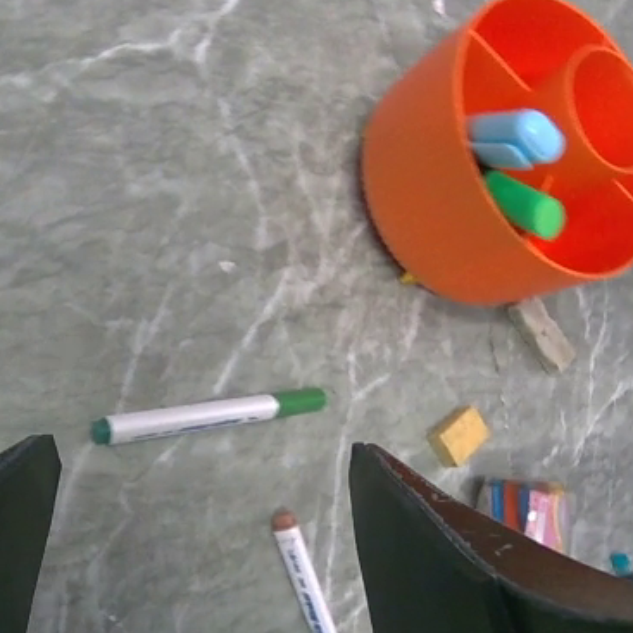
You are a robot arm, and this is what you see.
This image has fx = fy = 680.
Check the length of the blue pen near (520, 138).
1.6in

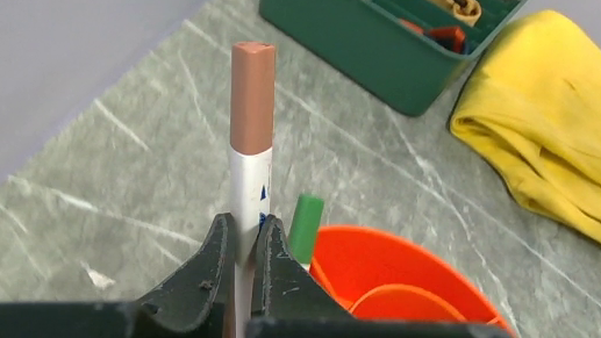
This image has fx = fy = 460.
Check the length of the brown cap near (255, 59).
1.2in

